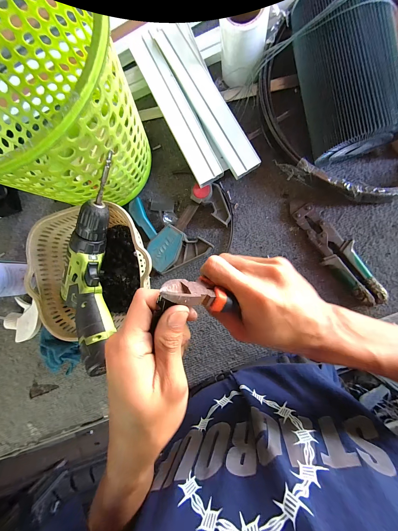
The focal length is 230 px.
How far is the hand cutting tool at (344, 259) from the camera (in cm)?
36.5
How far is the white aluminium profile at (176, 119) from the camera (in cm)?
38.2
